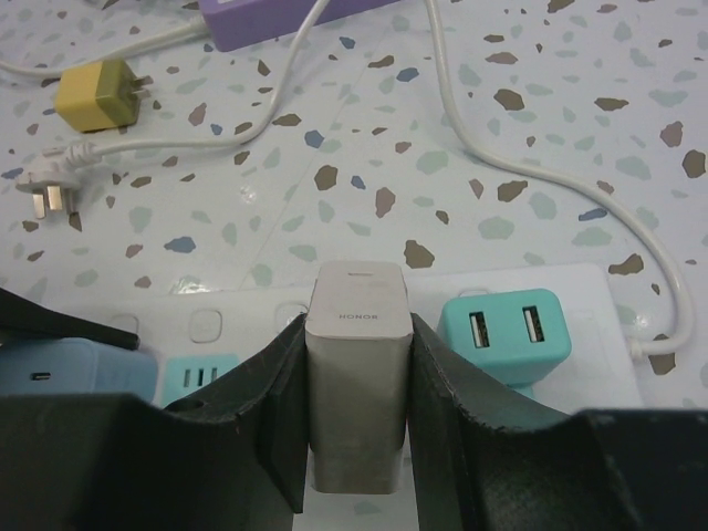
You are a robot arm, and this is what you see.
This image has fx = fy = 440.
1. longest dimension the white block-shaped plug at (360, 325)
A rough figure will do. Spell it out.
Seven centimetres.
2. Is the white block-shaped plug at (360, 325) more than 5 centimetres in width?
No.
3. dist the yellow plug at (100, 94) to the white block-shaped plug at (360, 325)? A rough figure will do. Spell it out.
Twenty-seven centimetres.
4. Estimate the distance from the camera to the yellow plug at (100, 94). A rough figure will do. Spell it out.
Twenty-eight centimetres.
5. Measure how far the teal charger at (512, 332) and the purple power strip at (239, 22) are from each other. A rough figure will do. Spell it out.
Thirty centimetres.
